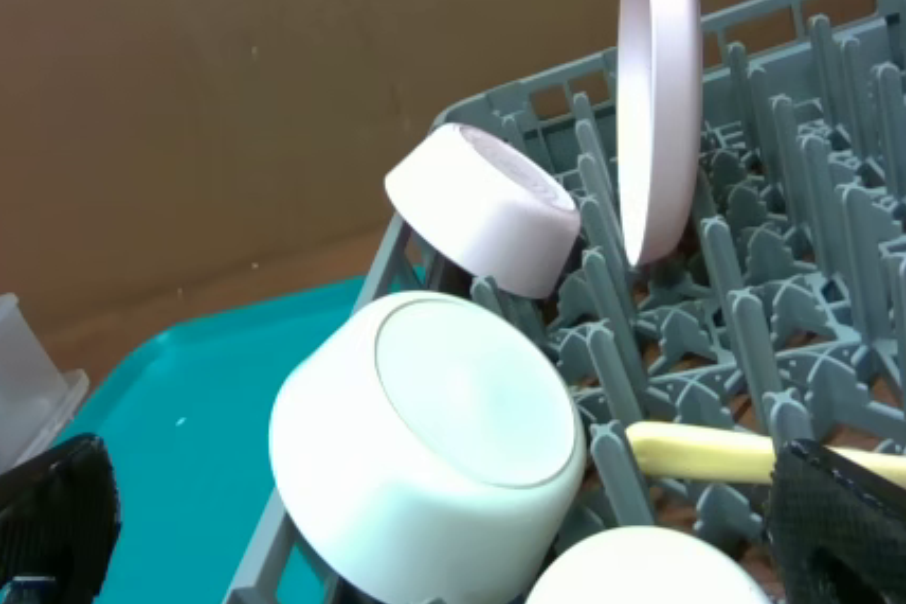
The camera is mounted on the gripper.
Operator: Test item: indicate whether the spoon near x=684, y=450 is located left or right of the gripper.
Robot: Hmm, right.
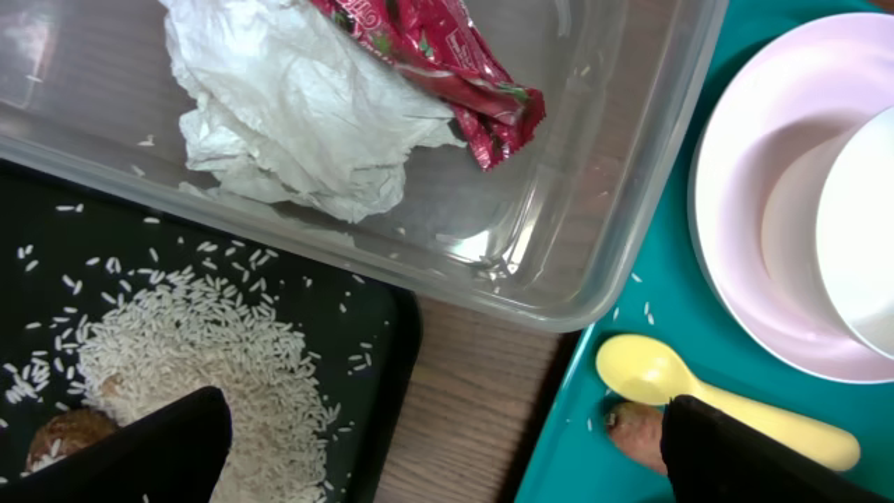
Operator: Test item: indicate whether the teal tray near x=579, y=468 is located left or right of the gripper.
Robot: Hmm, right.
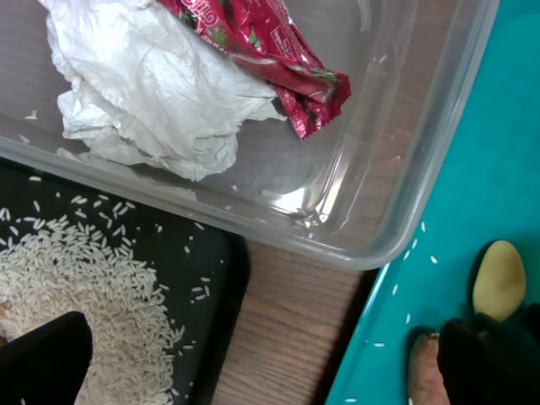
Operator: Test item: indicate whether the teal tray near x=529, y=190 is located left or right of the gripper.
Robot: Hmm, right.
